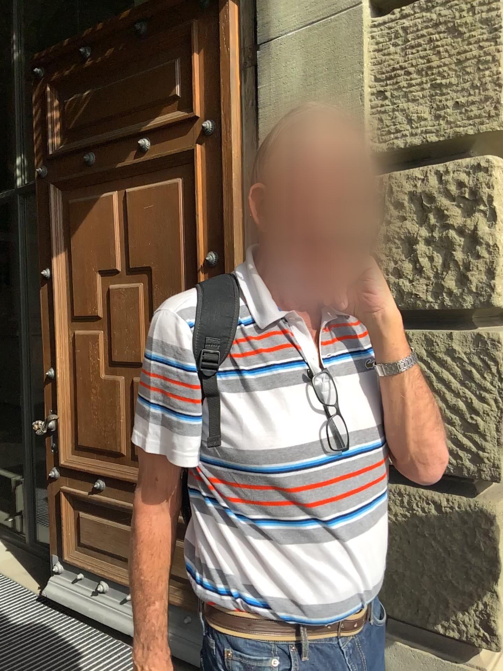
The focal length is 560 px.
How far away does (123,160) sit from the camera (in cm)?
256

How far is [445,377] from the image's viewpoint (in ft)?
5.54

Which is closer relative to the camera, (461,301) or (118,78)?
(461,301)

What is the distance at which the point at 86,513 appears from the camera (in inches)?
111

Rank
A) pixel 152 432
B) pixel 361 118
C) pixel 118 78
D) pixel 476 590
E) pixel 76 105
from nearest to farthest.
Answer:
pixel 152 432 → pixel 476 590 → pixel 361 118 → pixel 118 78 → pixel 76 105

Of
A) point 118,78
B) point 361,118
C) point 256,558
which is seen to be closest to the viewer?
point 256,558

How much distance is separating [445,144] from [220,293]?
1142mm

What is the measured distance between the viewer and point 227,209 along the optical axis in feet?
6.96

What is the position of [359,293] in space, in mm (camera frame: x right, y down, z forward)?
(167, -53, 860)

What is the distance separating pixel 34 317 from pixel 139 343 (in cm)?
129

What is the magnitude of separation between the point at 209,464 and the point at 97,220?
2.07 meters

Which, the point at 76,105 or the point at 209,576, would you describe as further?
the point at 76,105

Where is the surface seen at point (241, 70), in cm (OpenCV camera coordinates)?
(-4, -98, 213)

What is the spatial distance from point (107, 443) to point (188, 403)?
2016mm

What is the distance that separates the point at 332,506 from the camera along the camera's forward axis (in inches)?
33.5

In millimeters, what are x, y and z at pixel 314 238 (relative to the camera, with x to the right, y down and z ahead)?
(99, -138, 863)

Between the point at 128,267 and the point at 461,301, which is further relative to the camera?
the point at 128,267

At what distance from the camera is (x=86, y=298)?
277 cm

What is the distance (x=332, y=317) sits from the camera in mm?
924

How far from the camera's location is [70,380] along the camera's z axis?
285cm

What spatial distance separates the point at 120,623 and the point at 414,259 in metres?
2.17

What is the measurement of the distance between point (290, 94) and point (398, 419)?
4.88ft

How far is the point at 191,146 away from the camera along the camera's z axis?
2328mm
